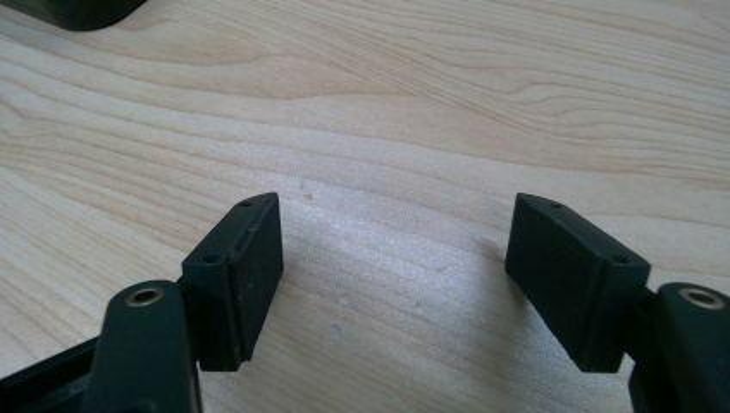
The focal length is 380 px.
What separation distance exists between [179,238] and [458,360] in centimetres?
8.5

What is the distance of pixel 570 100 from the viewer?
13.4 cm

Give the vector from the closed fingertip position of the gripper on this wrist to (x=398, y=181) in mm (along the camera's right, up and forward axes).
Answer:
(2, 14, 6)

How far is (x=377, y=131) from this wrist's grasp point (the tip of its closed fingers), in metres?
0.036

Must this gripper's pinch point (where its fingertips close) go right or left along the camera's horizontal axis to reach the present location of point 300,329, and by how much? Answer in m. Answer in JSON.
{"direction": "left", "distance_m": 0.025}

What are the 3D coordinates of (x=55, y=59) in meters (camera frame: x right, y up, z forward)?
(-0.121, 0.058, 0.146)

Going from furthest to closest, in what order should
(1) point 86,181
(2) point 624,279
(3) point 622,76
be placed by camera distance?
(3) point 622,76 > (1) point 86,181 > (2) point 624,279

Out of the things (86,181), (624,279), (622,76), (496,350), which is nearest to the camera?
(624,279)

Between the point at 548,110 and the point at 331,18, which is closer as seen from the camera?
the point at 548,110

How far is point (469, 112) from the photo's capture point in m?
0.132

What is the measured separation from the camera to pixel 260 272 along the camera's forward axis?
0.073 m

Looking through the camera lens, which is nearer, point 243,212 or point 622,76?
point 243,212

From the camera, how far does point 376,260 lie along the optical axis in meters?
0.106

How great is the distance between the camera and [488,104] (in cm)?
13.4

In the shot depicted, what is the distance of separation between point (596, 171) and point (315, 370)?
0.105 metres

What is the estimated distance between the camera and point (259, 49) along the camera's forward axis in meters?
0.148

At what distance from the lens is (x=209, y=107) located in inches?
5.25

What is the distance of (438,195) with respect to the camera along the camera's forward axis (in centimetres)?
11.6

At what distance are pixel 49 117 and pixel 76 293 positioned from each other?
0.071 meters

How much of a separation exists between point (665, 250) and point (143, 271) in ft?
0.490

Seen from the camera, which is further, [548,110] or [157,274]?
[548,110]

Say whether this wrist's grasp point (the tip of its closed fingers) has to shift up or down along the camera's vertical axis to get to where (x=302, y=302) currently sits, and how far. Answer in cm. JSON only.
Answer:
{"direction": "down", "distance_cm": 1.9}

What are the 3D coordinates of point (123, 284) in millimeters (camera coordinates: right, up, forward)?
(-67, -22, 103)

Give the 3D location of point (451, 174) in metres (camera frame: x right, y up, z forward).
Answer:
(0.028, 0.010, 0.120)

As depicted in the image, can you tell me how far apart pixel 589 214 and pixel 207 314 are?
108 millimetres

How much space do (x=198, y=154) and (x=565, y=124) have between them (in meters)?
0.125

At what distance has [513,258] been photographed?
99mm
